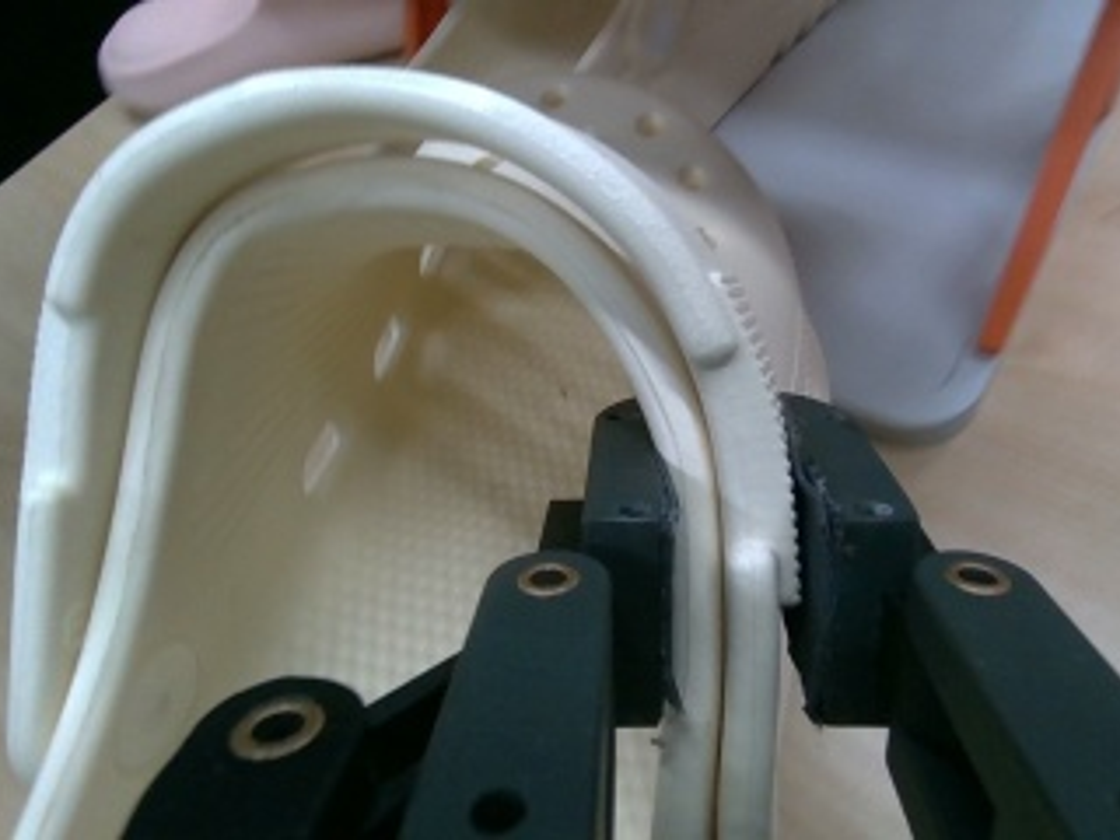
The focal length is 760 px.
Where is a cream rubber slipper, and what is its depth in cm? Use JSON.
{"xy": [362, 250], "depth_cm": 11.9}
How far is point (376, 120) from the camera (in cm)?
8.5
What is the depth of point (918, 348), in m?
0.226
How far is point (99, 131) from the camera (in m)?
0.418
